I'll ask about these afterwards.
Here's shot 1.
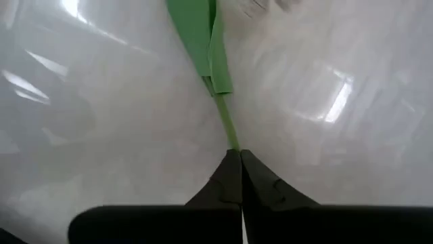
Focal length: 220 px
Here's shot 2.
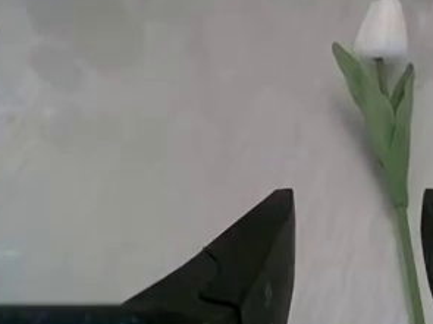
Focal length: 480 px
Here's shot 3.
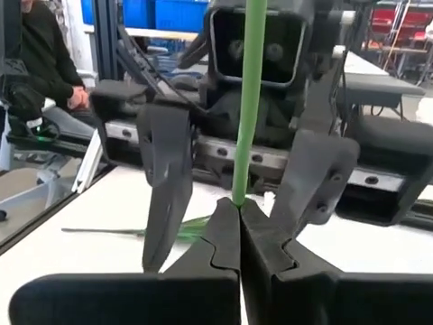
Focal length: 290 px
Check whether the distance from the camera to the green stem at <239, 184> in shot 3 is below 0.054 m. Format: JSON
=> {"estimate": false}
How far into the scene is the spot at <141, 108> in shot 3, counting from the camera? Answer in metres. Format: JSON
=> {"estimate_m": 0.158}
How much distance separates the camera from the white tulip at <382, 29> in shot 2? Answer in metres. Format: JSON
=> {"estimate_m": 0.259}
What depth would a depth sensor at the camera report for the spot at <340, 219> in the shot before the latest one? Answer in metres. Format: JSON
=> {"estimate_m": 0.239}
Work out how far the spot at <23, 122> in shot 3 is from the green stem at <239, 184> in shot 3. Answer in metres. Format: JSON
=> {"estimate_m": 0.684}
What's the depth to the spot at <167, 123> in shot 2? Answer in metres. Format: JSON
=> {"estimate_m": 0.292}
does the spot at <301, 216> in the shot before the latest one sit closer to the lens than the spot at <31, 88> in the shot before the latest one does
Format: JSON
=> {"estimate": true}
